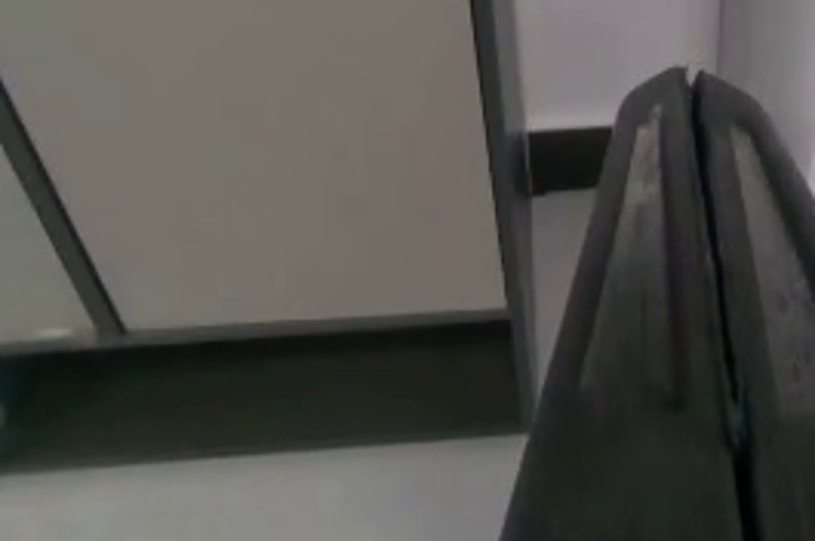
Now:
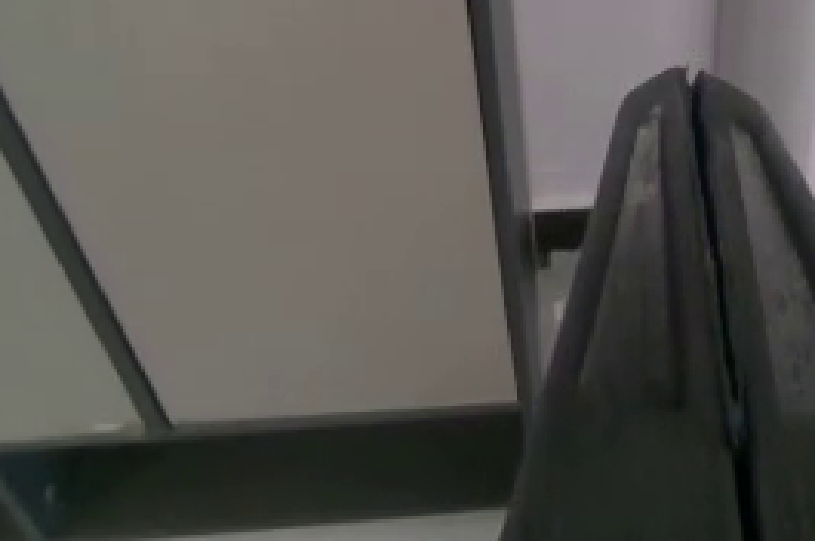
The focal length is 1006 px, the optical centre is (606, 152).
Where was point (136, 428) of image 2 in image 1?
[87, 334]
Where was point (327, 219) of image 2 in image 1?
[290, 87]
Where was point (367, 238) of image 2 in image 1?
[335, 111]
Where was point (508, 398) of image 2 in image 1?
[498, 305]
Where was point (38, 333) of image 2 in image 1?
out of view
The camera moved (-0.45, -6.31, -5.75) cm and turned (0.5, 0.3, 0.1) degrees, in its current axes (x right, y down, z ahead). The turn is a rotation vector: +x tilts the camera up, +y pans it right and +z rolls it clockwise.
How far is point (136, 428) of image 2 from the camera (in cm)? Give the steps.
Same point in image 1: (87, 334)
Lens distortion: small
With the camera's turn undone = (87, 334) rotated by (-0.5, -0.3, -0.1) degrees = (80, 345)
Disparity in y = 345 - 428 = -83 px
Pixels from centre = 345 - 152 = 193 px
Depth = (focal length * move down - pixels from centre * move ahead) / disparity = (1006 * (-6.31) - 193 * (-5.75)) / (-83) = (-6347.86 - (-1109.75)) / (-83) = -5238.11 / (-83) = 63.1 cm
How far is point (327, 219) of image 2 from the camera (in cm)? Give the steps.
Same point in image 1: (290, 87)
Lens distortion: small
With the camera's turn undone = (290, 87) rotated by (-0.5, -0.3, -0.1) degrees = (284, 96)
Disparity in y = 96 - 219 = -123 px
Pixels from centre = 96 - 152 = -56 px
Depth = (focal length * move down - pixels from centre * move ahead) / disparity = (1006 * (-6.31) - (-56) * (-5.75)) / (-123) = (-6347.86 - 322) / (-123) = -6669.86 / (-123) = 54.2 cm
